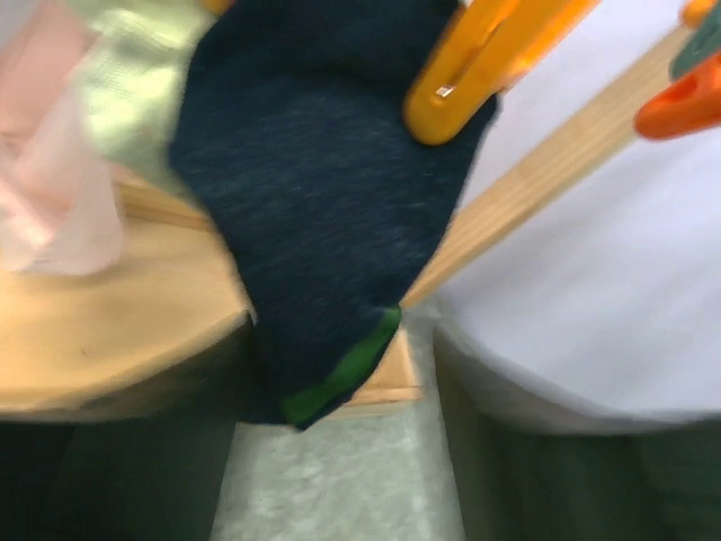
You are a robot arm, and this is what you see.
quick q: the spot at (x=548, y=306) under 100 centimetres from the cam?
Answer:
Yes.
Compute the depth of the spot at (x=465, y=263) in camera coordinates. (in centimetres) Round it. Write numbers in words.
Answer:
Forty-five centimetres.
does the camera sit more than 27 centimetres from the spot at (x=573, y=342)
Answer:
Yes.
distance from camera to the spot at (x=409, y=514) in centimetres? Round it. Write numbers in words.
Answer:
Forty-seven centimetres.
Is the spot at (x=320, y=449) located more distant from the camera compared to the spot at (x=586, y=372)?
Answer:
No.
